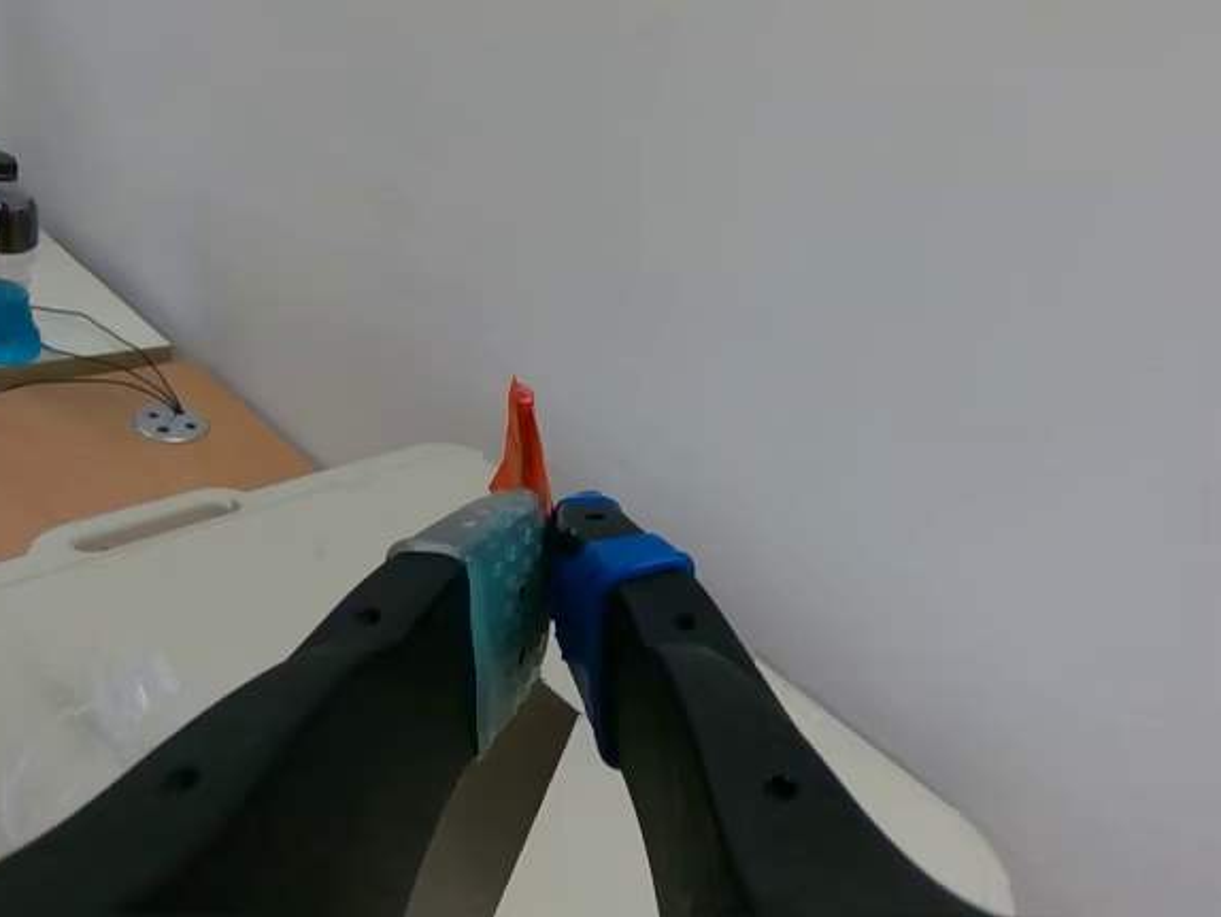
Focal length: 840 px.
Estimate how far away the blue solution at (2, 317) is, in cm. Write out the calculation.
Actual size: about 8.9 cm
Edges: (2, 281), (2, 364)
Apparent size = 364 - 281 = 83 px
Distance from the camera = focal length * actual size / apparent size = 840 * 8.9 / 83 = 90.1 cm
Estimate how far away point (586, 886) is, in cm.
43.2
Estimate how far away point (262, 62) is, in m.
0.829
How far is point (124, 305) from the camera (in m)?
1.069
